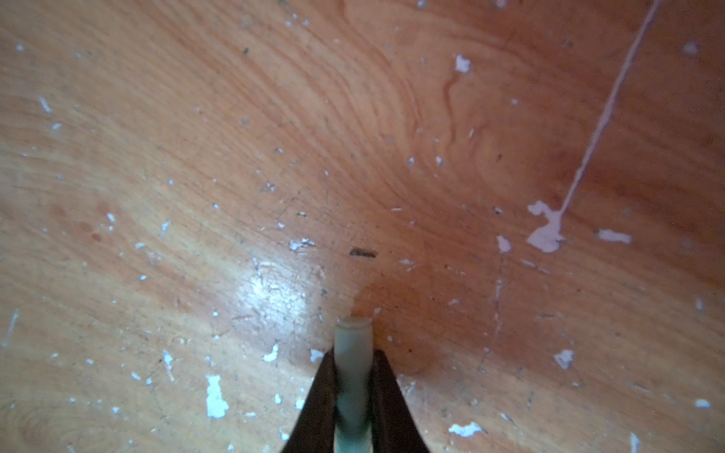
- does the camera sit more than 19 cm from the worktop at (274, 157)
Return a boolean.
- false
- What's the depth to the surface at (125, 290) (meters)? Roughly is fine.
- 0.10 m, roughly.
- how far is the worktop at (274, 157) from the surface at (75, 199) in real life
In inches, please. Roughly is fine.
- Somewhere around 3 in.
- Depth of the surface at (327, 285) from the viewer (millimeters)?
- About 94 mm from the camera.
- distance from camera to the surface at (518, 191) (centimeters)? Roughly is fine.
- The depth is 8 cm.
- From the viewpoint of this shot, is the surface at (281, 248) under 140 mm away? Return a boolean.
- true
